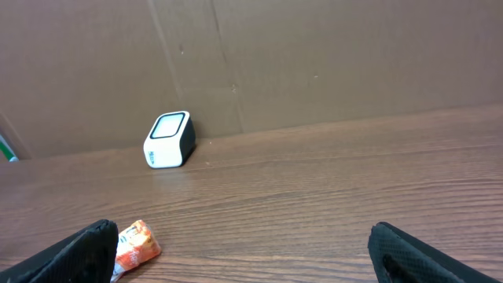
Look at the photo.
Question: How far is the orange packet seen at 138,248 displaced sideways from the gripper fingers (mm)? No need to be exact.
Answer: left: 138 millimetres

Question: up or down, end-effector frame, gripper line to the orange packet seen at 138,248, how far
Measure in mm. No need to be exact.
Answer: down: 180 millimetres

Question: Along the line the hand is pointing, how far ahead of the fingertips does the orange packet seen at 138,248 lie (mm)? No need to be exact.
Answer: approximately 157 millimetres

